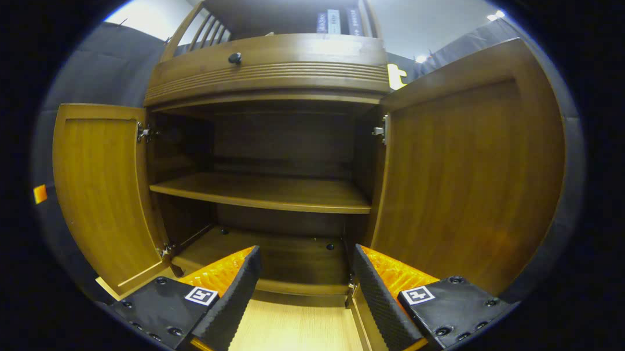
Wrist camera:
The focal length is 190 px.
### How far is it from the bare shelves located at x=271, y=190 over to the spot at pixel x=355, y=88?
0.306 m

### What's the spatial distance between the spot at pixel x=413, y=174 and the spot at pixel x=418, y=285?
0.154 m

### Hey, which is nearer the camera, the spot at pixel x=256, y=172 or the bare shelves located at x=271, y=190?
the bare shelves located at x=271, y=190

